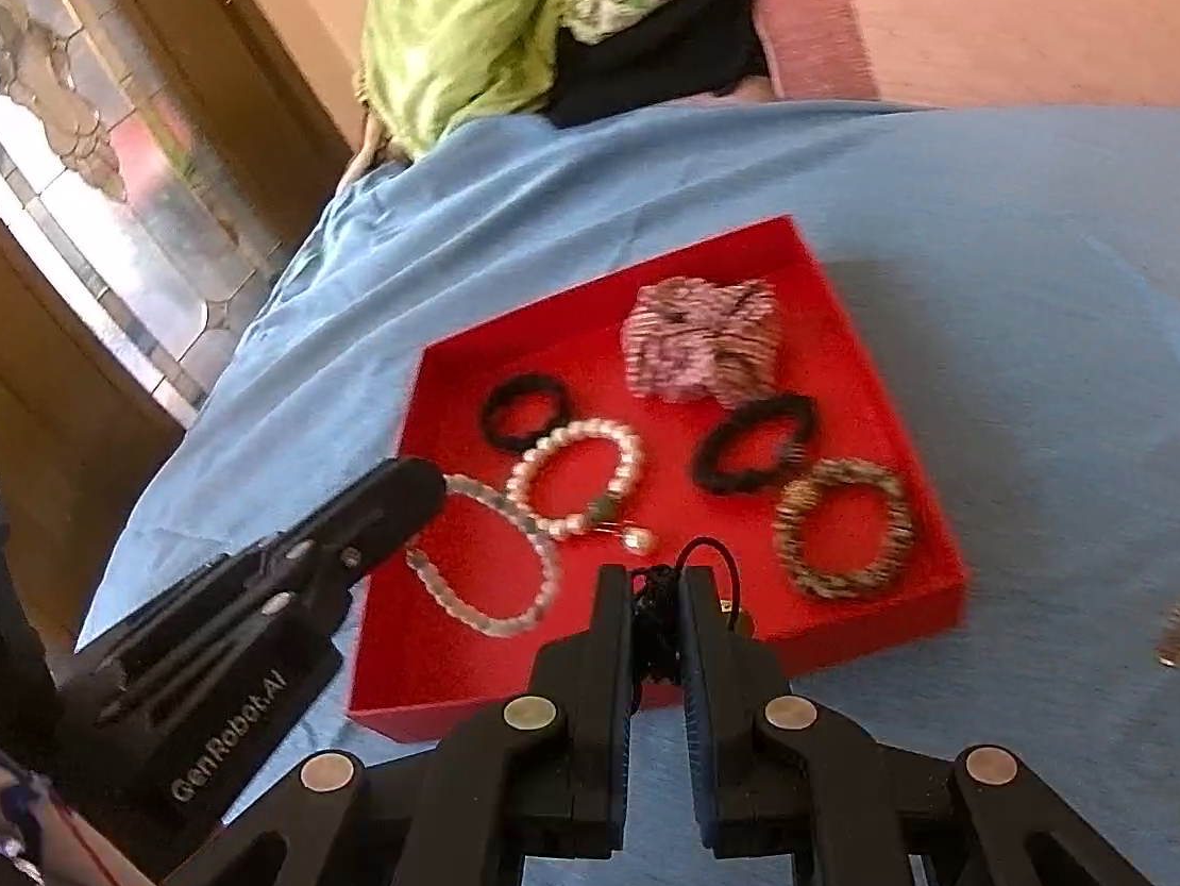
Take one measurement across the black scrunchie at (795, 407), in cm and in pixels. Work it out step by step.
Real span ≈ 6.0 cm
Edge pixels: (692, 478), (816, 416)
Span in the image = √((816 - 692)² + (478 - 416)²) = 139 px
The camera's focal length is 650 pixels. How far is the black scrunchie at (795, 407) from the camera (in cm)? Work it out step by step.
Distance = focal length · real span / span in the image = 650 · 6.0 / 139 = 28.1 cm
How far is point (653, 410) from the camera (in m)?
0.33
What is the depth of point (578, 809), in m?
0.07
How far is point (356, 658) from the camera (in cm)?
24.2
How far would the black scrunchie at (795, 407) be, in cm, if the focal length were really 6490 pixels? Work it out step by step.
Distance = focal length · real span / span in the image = 6490 · 6.0 / 139 = 280.1 cm
